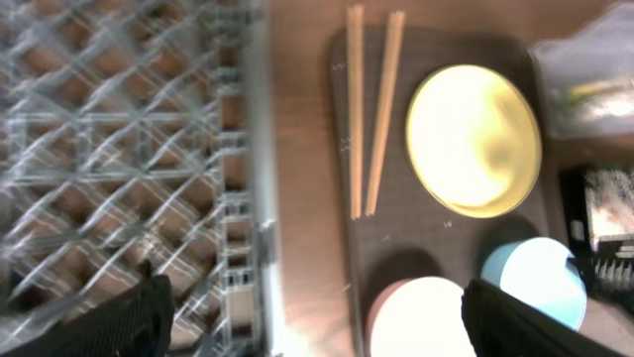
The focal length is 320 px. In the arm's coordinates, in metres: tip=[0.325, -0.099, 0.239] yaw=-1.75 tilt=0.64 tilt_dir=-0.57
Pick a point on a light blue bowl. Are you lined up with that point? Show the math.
Light blue bowl: at (529, 269)
Where the gripper would land if lowered vertically: (262, 248)
Gap right in the picture ≈ 0.313 m
Gap up in the picture ≈ -0.033 m
Picture right, in the arm's axes = (cos(yaw), sin(yaw)) = (cos(-1.75), sin(-1.75)) = (-0.178, -0.984)
Picture up, in the arm's axes = (-sin(yaw), cos(yaw)) = (0.984, -0.178)
Move = gap right × picture right + gap up × picture up = 0.313 × (-0.178, -0.984) + (-0.033) × (0.984, -0.178) = (-0.088, -0.302) m
Target = tip + move = (0.325, -0.099) + (-0.088, -0.302) = (0.237, -0.401) m
Distance to move = √((-0.088)² + (-0.302)²) = 0.315 m
Lined up (within 0.02 m)? 0.315 ≥ 0.02, so no
